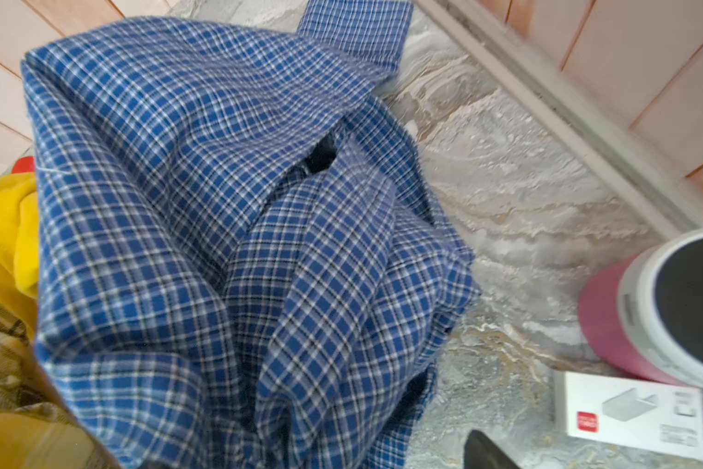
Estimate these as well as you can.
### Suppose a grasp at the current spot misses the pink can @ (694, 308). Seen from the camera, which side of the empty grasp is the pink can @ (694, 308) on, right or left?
right

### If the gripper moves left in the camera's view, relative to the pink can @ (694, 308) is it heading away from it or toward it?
away from it

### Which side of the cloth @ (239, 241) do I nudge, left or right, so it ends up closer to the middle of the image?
left

